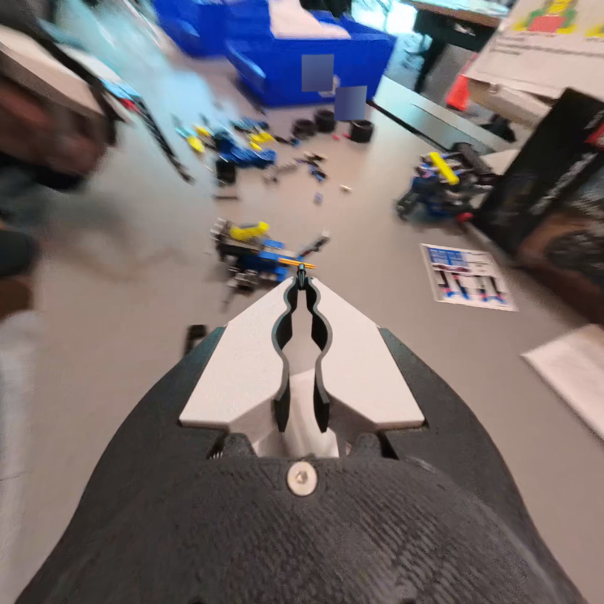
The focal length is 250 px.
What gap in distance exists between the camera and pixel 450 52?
6.608ft

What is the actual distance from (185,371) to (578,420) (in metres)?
0.284

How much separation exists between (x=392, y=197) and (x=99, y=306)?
1.184 ft

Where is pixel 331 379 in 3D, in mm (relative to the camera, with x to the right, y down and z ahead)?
(9, 23, 75)

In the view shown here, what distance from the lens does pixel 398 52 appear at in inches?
152.35

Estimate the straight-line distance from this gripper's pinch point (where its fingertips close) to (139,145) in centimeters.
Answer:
38.9

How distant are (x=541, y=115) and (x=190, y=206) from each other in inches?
16.47

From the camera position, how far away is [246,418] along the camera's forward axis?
65 mm

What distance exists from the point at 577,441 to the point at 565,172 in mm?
229

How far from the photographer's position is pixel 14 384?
0.174 m

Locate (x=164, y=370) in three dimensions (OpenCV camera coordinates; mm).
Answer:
(-102, 51, 188)

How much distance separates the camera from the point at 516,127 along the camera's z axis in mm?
360

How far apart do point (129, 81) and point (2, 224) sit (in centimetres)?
44.8

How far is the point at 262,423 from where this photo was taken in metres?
0.070

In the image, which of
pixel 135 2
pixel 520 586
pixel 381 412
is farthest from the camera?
pixel 135 2

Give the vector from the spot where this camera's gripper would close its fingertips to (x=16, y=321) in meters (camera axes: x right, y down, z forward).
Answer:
(-0.225, 0.030, 0.047)

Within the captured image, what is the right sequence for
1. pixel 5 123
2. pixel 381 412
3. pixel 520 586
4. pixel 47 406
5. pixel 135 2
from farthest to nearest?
1. pixel 135 2
2. pixel 5 123
3. pixel 47 406
4. pixel 381 412
5. pixel 520 586

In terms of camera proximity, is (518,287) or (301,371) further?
(518,287)

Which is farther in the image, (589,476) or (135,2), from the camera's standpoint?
(135,2)

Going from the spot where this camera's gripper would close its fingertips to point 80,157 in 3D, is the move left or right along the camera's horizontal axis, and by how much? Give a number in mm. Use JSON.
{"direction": "left", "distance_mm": 195}

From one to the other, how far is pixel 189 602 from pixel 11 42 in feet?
0.923

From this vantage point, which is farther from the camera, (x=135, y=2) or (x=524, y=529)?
(x=135, y=2)

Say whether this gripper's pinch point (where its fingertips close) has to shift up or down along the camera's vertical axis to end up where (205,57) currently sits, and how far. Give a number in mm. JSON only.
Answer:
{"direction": "up", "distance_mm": 605}

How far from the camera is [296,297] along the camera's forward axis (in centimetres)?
12.7

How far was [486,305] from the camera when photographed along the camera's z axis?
10.00 inches

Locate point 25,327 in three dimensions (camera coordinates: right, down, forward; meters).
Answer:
(-0.216, 0.020, 0.197)

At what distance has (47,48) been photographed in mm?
184
